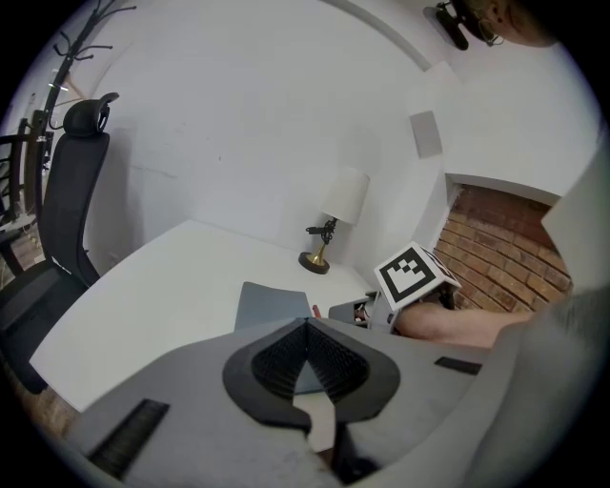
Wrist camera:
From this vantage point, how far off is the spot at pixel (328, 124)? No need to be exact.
487mm.
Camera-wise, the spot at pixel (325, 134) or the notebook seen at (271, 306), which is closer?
The notebook seen at (271, 306).
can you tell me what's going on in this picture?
a fisheye view over a gripper shows a white table with a lamp and a flat grey item on it, an office chair to the left, and a person's arm by a marker cube on the right.
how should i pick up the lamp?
grip it by the base or stem, not the shade
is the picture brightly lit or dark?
brightly lit, dark only at the corners
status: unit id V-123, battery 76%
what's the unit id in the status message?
the unit id is V-123.
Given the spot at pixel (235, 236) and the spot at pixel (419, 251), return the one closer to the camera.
The spot at pixel (419, 251).
